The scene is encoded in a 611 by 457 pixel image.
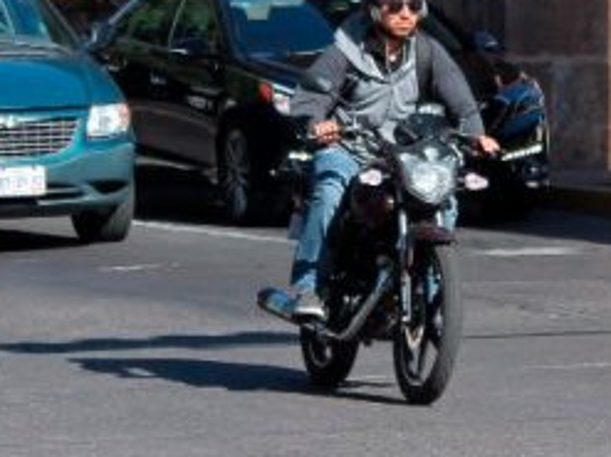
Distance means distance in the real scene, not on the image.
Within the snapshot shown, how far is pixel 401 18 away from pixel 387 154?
52 centimetres

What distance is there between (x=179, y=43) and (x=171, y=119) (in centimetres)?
46

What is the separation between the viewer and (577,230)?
858 inches

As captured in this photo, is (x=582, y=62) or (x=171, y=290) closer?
(x=171, y=290)

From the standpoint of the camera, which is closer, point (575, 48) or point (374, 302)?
point (374, 302)

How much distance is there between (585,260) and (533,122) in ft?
9.51

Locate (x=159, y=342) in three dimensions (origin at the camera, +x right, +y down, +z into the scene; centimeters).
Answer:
(-57, 44, 1522)

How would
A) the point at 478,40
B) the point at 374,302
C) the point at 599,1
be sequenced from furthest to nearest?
1. the point at 599,1
2. the point at 478,40
3. the point at 374,302

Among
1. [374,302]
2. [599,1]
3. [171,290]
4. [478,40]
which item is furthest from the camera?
[599,1]

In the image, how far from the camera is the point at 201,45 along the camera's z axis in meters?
23.0

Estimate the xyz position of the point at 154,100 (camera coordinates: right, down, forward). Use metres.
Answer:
(-0.91, -0.78, 23.63)

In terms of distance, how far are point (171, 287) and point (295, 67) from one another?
4.84 meters

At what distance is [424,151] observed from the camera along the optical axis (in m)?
13.0

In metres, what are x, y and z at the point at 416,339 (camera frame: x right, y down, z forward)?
(0.37, 0.37, 12.99)

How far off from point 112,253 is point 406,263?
6.93 meters

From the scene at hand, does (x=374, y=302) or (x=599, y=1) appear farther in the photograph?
(x=599, y=1)

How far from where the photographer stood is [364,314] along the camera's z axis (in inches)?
516

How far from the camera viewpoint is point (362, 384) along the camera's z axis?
13.8 metres

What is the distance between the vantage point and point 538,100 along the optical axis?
22.2 metres

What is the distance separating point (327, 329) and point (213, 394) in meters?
0.45

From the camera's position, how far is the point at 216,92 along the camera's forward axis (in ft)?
74.6

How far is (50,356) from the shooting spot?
14672 mm

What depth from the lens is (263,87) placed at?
72.7 feet
